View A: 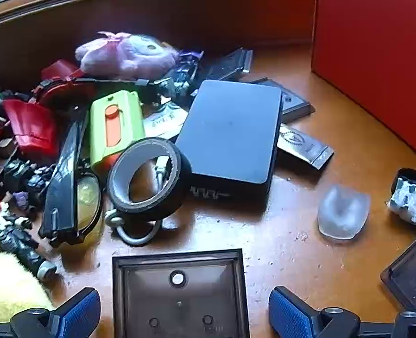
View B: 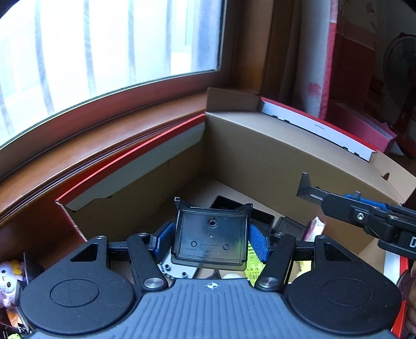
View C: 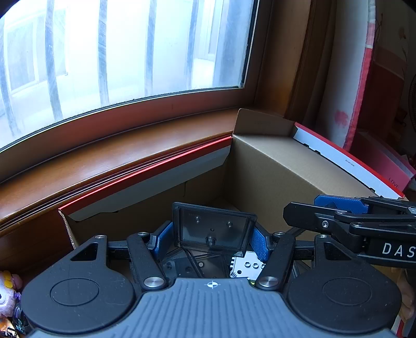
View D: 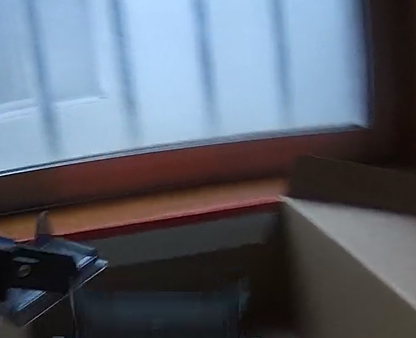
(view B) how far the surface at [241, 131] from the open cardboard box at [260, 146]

About 3.6 centimetres, straight-line.

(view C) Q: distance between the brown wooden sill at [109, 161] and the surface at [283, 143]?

Just about 29.8 centimetres.

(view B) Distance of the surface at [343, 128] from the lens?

Roughly 54.4 centimetres from the viewpoint.

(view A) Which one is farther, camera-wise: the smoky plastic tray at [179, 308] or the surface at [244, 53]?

The surface at [244, 53] is more distant.

